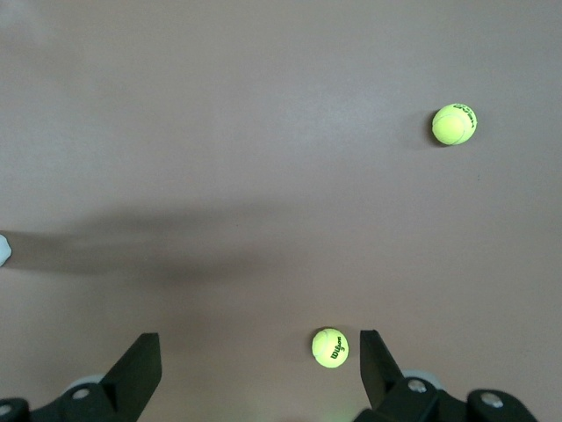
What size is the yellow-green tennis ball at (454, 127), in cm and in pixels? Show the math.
Actual size ≈ 6.5 cm
Endpoints: (454, 104), (454, 144)
Size in the image = 144 − 104 = 40 px
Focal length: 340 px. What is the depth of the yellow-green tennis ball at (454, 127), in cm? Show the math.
Depth = focal length × actual size ÷ size in the image = 340 × 6.5 ÷ 40 = 55.2 cm
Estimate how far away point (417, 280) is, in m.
0.65
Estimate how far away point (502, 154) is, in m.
0.61
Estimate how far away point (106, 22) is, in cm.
57.8
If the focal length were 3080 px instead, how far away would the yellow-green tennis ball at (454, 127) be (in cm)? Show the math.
Depth = focal length × actual size ÷ size in the image = 3080 × 6.5 ÷ 40 = 500.5 cm
